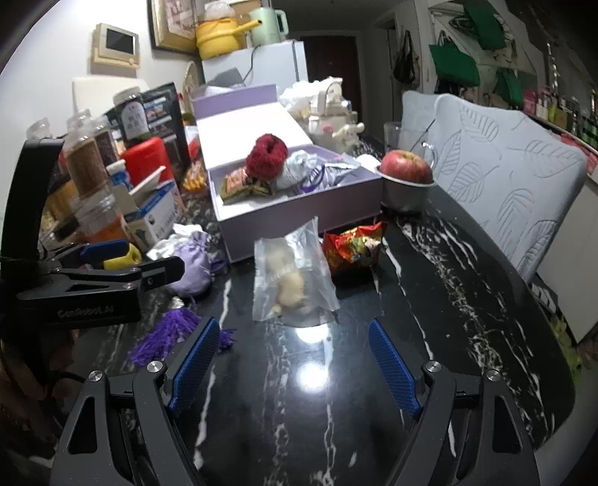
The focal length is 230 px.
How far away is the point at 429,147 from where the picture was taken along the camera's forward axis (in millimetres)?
314

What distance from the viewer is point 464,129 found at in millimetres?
386

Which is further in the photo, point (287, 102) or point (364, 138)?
point (364, 138)

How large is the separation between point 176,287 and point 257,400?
14.4 centimetres

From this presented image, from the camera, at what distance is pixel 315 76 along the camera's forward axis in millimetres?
2878

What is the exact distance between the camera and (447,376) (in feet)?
0.21

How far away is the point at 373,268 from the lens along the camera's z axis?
237 mm

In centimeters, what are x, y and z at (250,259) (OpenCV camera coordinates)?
(-5.3, 0.5, 27.2)

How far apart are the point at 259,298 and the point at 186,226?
181 millimetres

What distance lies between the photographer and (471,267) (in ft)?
0.70

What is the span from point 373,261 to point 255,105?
52.4 cm

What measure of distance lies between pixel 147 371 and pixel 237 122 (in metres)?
0.54

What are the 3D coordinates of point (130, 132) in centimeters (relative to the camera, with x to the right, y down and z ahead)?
(-29.7, -22.1, 29.3)

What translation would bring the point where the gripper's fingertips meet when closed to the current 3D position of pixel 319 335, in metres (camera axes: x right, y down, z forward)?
(0.020, 0.031, 0.057)

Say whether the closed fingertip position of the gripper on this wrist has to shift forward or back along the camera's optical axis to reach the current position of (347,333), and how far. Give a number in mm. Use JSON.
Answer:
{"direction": "forward", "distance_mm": 54}

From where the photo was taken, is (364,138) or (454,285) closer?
(454,285)

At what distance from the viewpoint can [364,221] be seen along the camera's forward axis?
30.6 centimetres

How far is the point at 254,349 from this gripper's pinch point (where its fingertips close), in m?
0.08

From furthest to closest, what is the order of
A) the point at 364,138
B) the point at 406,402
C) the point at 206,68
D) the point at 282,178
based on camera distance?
the point at 206,68, the point at 364,138, the point at 282,178, the point at 406,402

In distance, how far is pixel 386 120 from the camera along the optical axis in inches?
106.19

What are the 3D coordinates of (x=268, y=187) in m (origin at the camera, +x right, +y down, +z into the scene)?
(-0.044, -0.113, 0.374)

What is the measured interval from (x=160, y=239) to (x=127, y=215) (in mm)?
68

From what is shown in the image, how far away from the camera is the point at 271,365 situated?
0.553 feet

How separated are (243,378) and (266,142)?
0.34 m

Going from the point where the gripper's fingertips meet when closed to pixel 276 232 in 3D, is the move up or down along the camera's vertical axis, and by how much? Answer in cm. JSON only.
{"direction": "up", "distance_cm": 6.3}

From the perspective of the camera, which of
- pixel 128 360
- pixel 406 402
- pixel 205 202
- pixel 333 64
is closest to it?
pixel 406 402
